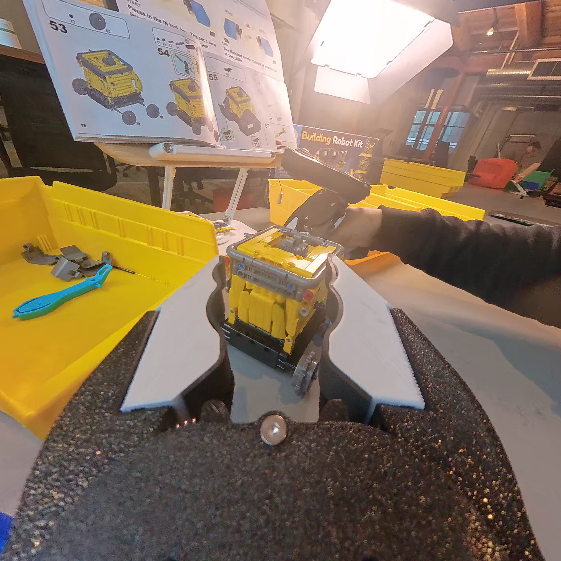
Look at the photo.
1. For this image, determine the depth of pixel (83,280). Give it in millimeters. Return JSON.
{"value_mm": 306}
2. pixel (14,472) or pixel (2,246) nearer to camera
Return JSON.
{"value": "pixel (14,472)"}
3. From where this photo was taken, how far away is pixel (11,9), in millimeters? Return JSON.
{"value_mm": 2225}
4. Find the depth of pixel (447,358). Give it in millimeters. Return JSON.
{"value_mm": 282}
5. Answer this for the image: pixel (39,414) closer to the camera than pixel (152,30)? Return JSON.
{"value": true}
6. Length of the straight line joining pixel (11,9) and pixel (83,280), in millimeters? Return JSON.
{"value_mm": 3933}
